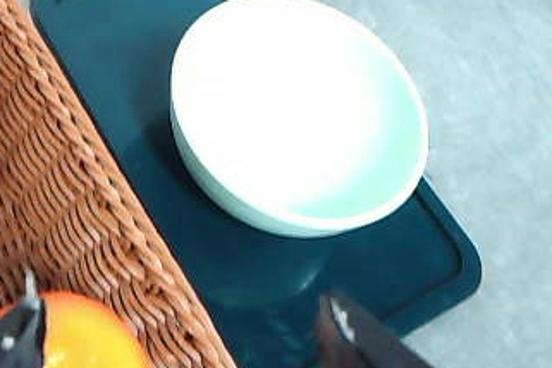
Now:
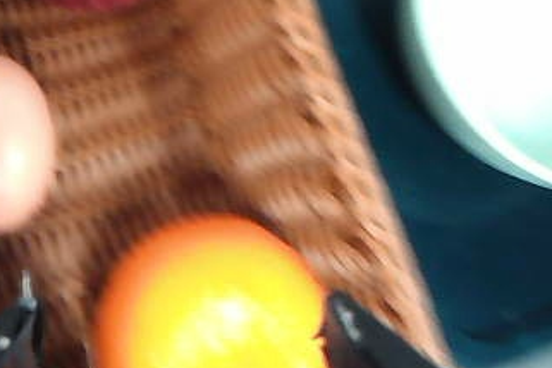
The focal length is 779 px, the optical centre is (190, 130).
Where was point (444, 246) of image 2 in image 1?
[248, 308]
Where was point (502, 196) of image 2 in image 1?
[288, 262]
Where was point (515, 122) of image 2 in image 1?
[283, 202]
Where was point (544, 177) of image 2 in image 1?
[295, 223]
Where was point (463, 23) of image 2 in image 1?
[228, 135]
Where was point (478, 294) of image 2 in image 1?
[284, 343]
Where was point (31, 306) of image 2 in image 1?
on the gripper
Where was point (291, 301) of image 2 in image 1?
[106, 340]
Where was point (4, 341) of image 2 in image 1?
on the gripper
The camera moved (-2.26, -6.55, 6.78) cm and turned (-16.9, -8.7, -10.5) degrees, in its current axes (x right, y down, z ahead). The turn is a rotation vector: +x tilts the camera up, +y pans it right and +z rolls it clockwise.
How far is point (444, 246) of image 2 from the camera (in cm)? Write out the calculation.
Same point in image 1: (248, 308)
Lens distortion: small
With the camera's turn undone = (248, 308) rotated by (16.9, 8.7, 10.5) degrees = (354, 96)
Parallax in y = 96 - 246 = -150 px
Pixels from centre = 96 - 130 = -34 px
Depth = (focal length * move down - pixels from centre * move ahead) / parallax = (779 * (-6.55) - (-34) * 6.78) / (-150) = (-5102.45 - (-230.52)) / (-150) = -4871.93 / (-150) = 32.5 cm
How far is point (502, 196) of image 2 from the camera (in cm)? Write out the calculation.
Same point in image 1: (288, 262)
Lens distortion: small
With the camera's turn undone = (288, 262) rotated by (16.9, 8.7, 10.5) degrees = (405, 59)
Parallax in y = 59 - 196 = -137 px
Pixels from centre = 59 - 130 = -71 px
Depth = (focal length * move down - pixels from centre * move ahead) / parallax = (779 * (-6.55) - (-71) * 6.78) / (-137) = (-5102.45 - (-481.38)) / (-137) = -4621.07 / (-137) = 33.7 cm
